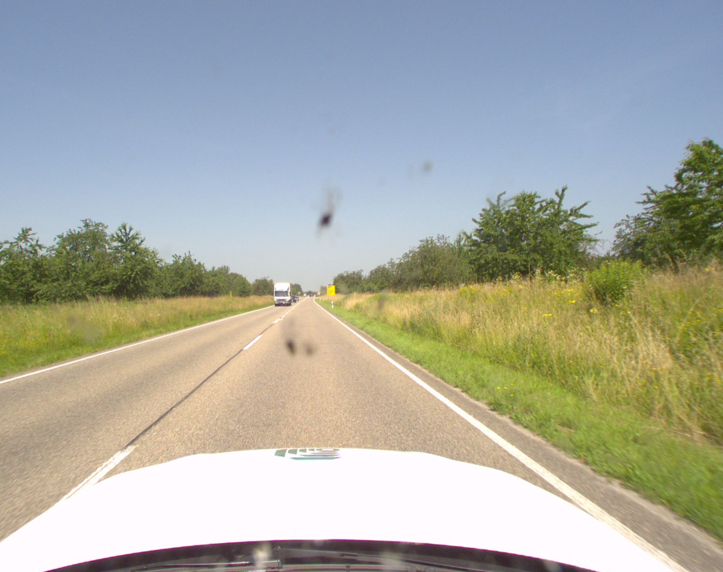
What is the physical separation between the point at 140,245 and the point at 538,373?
129 feet

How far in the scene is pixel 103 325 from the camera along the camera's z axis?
15.4m

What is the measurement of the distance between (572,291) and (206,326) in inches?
655

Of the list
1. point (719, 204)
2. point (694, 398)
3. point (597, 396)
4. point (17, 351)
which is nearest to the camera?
point (694, 398)

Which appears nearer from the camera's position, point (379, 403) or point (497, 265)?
point (379, 403)

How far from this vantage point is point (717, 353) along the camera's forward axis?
6.30 metres

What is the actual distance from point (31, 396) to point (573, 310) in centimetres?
1070

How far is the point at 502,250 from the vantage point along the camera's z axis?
30.0m

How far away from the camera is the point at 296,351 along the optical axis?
36.0 feet

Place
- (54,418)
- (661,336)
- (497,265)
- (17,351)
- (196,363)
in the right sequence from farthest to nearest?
1. (497,265)
2. (17,351)
3. (196,363)
4. (661,336)
5. (54,418)

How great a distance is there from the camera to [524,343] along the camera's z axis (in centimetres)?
937

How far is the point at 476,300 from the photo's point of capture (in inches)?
602

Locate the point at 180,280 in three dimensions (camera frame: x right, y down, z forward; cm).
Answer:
(-2791, -90, 5744)

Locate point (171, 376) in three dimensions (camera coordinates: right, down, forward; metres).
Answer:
(-3.77, 1.75, 7.33)

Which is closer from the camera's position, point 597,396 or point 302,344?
point 597,396

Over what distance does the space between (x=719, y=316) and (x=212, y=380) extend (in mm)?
8216

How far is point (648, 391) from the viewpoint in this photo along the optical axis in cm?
618

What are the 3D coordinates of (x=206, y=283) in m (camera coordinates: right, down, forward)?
(-25.21, -0.38, 60.99)

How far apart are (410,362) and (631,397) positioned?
410 cm

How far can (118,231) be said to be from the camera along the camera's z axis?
3502 centimetres

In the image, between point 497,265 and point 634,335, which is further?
point 497,265

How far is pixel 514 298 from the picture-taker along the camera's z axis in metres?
12.8

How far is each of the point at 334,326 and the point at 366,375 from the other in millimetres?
12354
